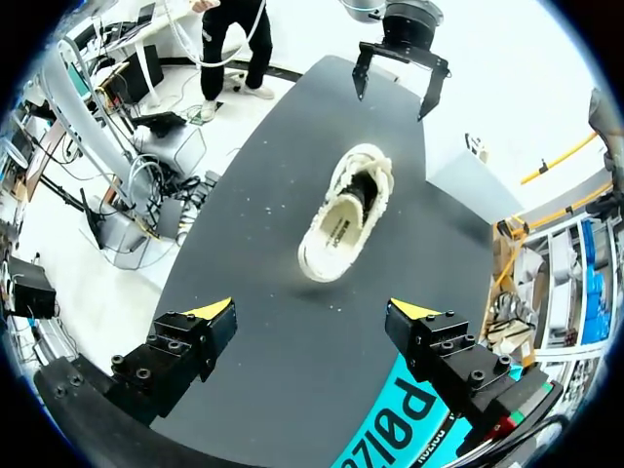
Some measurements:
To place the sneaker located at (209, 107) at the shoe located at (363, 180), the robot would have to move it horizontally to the right in the image.
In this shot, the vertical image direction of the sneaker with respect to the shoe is up.
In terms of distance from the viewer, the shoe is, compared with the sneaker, closer.
